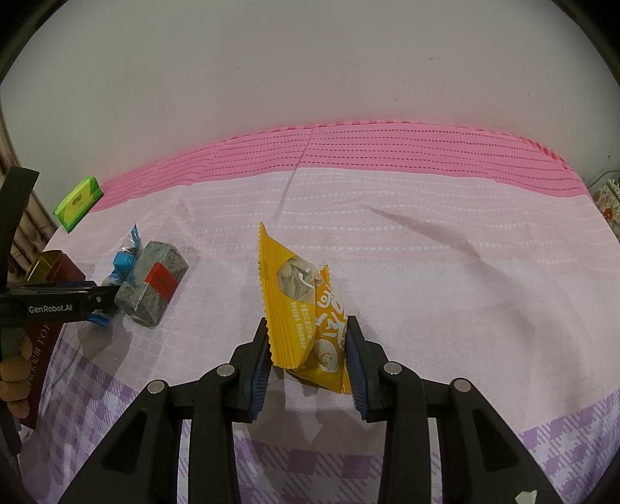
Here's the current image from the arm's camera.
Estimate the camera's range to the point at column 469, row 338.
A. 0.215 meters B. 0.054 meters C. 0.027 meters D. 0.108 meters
D
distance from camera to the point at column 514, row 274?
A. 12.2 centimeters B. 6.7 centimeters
A
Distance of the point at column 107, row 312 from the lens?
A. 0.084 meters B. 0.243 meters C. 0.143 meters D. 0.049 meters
C
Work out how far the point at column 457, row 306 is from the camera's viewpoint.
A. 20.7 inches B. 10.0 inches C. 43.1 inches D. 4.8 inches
D
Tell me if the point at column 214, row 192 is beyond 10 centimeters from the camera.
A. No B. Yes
B
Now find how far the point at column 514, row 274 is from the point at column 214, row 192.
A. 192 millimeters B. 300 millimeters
B
